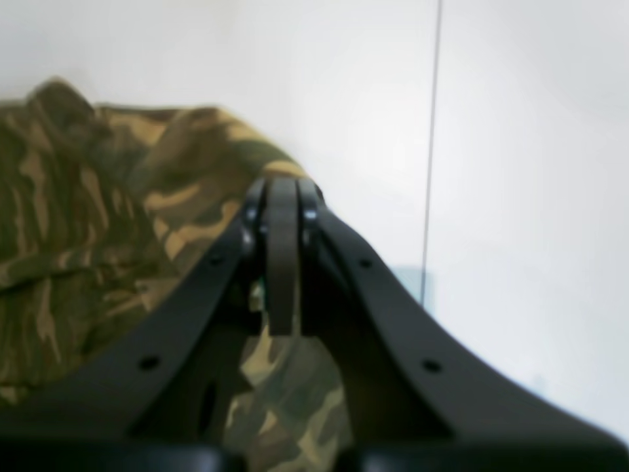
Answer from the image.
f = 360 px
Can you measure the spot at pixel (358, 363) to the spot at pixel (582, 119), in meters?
Around 0.182 meters
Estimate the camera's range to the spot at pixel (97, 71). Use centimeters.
Around 23.0 centimeters
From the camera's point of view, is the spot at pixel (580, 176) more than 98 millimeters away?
Yes
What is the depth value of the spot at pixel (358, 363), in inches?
Around 2.9 inches
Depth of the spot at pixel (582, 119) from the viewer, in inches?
Around 7.2 inches
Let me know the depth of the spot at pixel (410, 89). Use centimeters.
Around 19.5 centimeters
